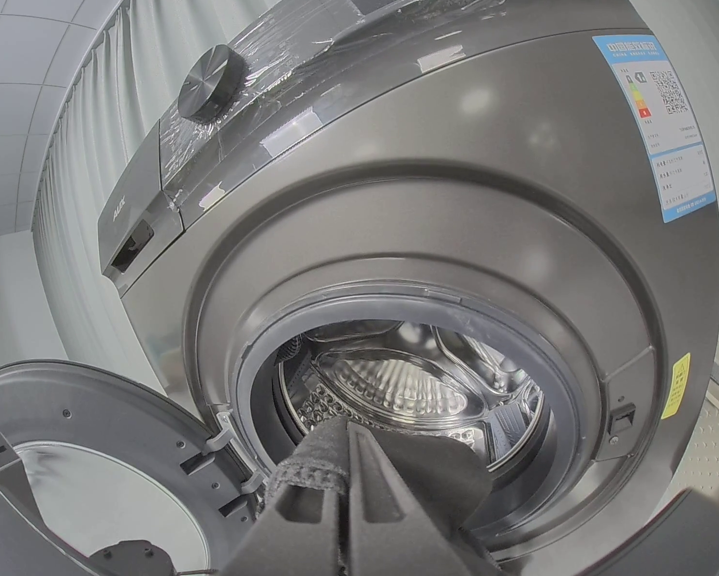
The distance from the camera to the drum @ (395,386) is twenty inches.
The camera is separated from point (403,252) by six inches.
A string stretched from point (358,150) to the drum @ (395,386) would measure nineteen inches.
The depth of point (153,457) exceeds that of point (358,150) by two inches.
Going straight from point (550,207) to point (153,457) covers sixteen inches.
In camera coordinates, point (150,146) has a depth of seven inches.
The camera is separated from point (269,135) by five inches.
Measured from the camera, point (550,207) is four inches away.
